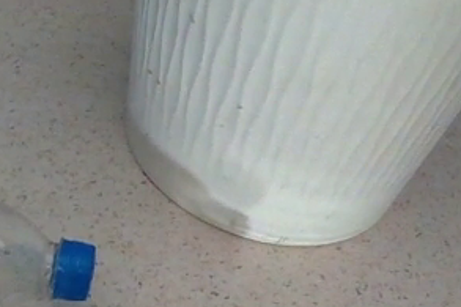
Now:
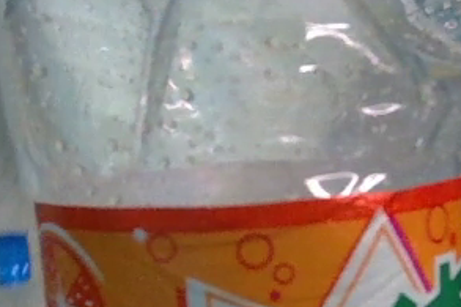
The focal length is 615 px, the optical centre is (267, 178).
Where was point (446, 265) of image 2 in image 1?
moved
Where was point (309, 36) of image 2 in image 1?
out of view
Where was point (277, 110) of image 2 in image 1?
out of view
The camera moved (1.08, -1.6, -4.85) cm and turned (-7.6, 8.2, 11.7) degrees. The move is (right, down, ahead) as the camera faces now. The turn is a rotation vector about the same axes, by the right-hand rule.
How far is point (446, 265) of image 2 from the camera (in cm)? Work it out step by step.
Match in image 1: it moved, so can't triangulate
Depth: about 5.4 cm
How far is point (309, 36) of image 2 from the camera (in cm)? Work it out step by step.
Match in image 1: out of view, so can't triangulate
Depth: about 6.6 cm
